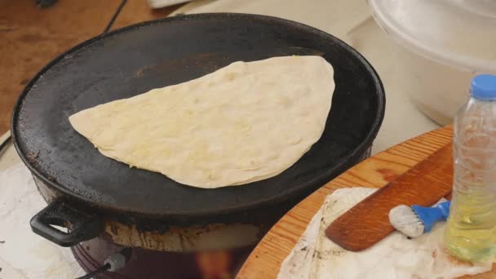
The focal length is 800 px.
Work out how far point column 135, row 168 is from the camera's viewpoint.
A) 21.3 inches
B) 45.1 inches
B
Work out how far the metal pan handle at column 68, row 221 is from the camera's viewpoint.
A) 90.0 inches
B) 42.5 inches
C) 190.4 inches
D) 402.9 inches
B
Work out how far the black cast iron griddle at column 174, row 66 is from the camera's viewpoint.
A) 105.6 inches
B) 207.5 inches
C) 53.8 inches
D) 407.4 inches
C
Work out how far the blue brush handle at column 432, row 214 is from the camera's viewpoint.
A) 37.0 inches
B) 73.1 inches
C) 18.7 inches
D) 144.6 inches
A
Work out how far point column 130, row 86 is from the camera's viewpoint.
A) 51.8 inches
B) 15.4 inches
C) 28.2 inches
A
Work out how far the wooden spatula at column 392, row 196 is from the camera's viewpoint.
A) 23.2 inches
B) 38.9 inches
B
